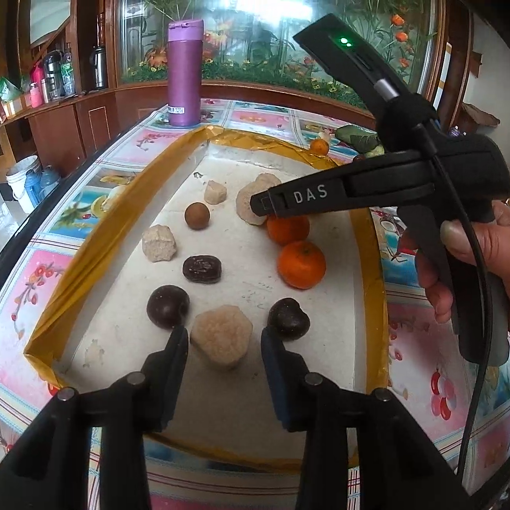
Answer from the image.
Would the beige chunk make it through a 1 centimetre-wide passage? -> no
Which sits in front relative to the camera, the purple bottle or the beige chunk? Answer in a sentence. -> Of the purple bottle and the beige chunk, nearest the camera position is the beige chunk.
